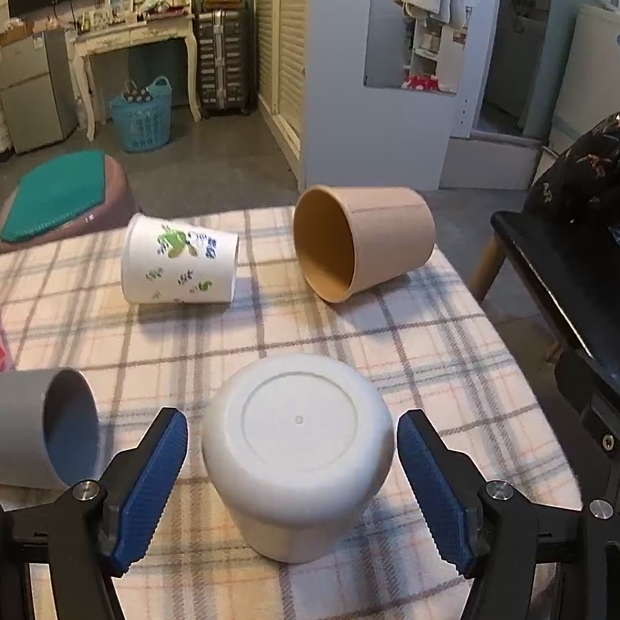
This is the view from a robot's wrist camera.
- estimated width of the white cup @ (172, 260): 58 millimeters
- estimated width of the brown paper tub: 76 millimeters
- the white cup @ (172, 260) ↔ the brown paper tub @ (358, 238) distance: 127 millimeters
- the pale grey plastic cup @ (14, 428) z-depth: 147 millimeters
